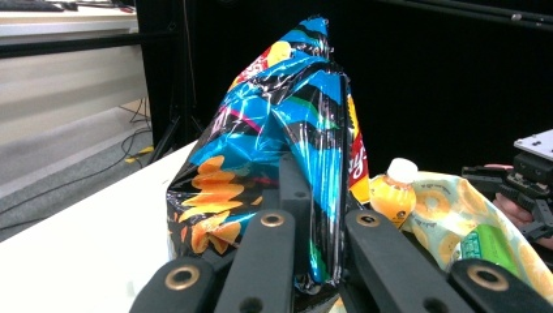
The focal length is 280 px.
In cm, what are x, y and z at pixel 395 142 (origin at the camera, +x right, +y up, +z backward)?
(51.5, 5.6, -120.5)

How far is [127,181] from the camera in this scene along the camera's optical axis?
0.502 meters

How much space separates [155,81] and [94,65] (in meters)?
0.432

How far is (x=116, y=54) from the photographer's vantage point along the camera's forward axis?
5.210ft

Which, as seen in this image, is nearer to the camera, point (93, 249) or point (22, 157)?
point (93, 249)

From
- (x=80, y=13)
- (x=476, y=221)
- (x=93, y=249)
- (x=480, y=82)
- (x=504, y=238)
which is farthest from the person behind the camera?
(x=80, y=13)

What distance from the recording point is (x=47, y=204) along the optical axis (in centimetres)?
125.6

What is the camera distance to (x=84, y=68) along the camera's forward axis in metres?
1.448

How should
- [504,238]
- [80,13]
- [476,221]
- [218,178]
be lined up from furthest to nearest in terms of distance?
1. [80,13]
2. [476,221]
3. [504,238]
4. [218,178]

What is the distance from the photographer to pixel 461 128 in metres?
1.090

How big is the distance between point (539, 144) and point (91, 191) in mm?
1602

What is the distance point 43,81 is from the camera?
4.242 feet

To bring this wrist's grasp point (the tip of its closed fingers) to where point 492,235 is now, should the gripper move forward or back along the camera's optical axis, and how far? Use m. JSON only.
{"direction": "forward", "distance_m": 0.186}

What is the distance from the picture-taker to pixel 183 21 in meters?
1.281

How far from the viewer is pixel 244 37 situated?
4.598 ft

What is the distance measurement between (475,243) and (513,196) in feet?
0.460

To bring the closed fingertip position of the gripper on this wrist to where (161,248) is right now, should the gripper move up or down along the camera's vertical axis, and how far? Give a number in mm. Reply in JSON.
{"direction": "down", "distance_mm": 119}

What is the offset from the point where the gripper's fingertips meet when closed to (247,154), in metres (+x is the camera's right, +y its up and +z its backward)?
(-0.022, 0.007, 0.000)

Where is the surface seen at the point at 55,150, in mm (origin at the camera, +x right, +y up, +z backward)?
(-1250, 30, -1589)

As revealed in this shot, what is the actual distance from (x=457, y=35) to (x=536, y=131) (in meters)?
0.445

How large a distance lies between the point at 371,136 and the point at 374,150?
71 mm

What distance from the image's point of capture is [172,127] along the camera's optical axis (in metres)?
1.533

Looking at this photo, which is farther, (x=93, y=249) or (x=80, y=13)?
(x=80, y=13)

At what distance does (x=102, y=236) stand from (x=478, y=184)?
533 mm

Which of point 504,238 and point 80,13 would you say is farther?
point 80,13

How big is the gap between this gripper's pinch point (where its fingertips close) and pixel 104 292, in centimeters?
32.6

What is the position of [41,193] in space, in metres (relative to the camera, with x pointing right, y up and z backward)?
(-1.089, -0.175, -1.299)
